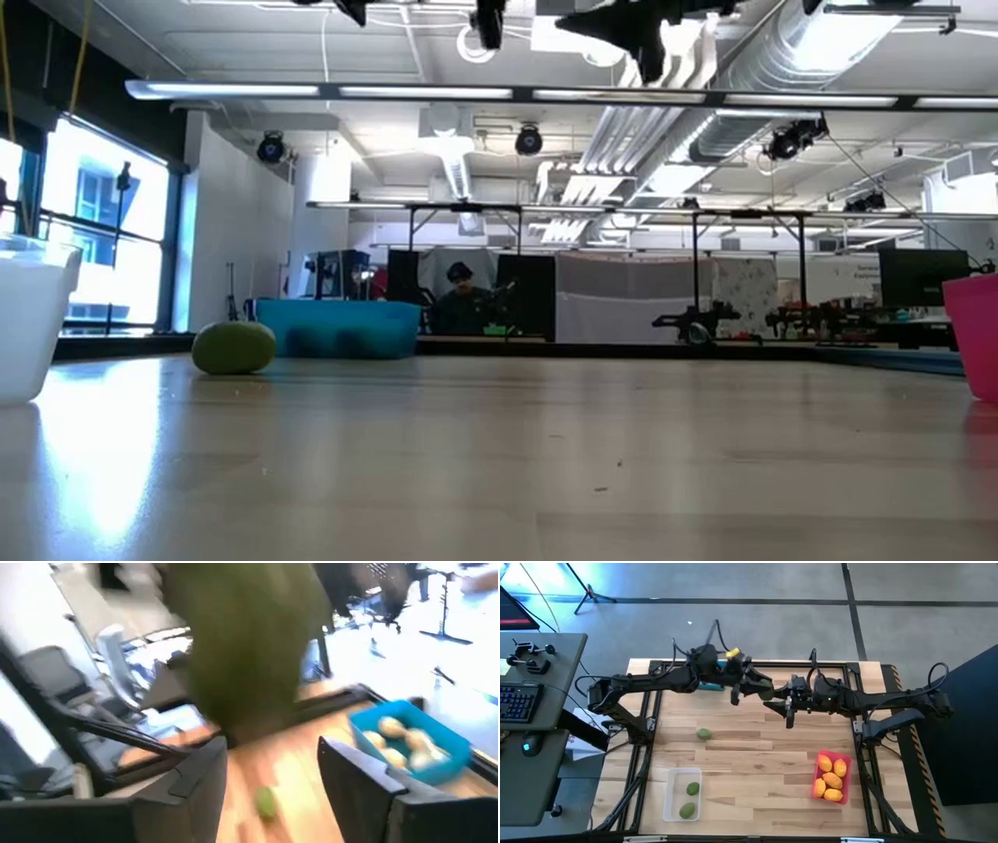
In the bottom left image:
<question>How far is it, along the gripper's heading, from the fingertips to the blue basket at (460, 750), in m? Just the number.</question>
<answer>0.250</answer>
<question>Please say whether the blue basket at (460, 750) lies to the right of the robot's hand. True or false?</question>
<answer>true</answer>
